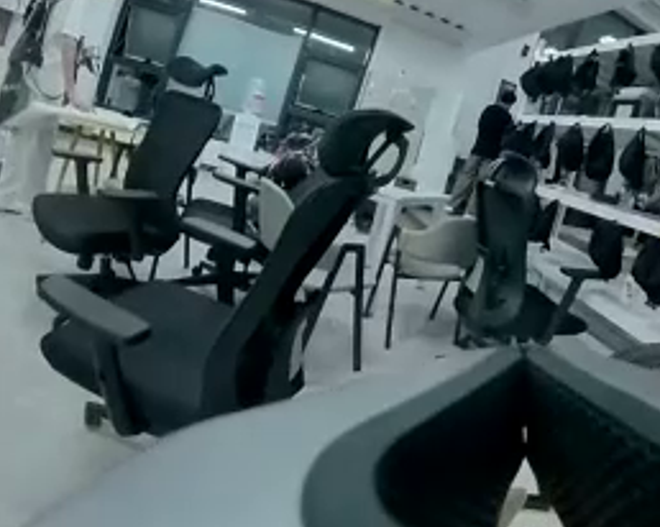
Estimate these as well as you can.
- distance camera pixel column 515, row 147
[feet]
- 6.8 feet.
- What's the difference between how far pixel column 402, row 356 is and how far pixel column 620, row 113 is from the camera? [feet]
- 2.1 feet.
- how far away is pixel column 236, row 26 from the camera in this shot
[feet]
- 14.3 feet.
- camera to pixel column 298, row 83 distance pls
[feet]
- 15.0 feet.
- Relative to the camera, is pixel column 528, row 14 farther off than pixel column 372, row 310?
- Yes.
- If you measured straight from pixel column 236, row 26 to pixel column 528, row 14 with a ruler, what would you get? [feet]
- 11.2 feet.
